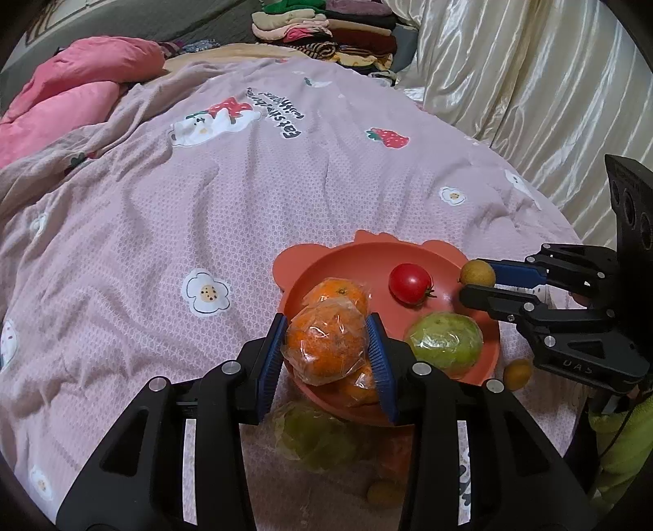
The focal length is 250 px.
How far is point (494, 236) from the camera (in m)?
0.242
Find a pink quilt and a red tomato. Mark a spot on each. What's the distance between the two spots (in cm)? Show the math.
Pink quilt: at (204, 204), depth ≈ 19.1 cm
Red tomato: at (409, 282), depth ≈ 17.1 cm
Difference across the image ≈ 17.4 cm
Depth difference = 19.1 - 17.1 = 2.0 cm
Total distance = √(difference across the image² + depth difference²) = √(17.4² + 2.0²) = 17.5 cm
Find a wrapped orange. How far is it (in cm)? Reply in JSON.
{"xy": [325, 344], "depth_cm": 9.8}
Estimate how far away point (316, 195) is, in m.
0.223
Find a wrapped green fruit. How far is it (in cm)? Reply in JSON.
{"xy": [445, 337], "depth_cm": 13.0}
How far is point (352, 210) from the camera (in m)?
0.221
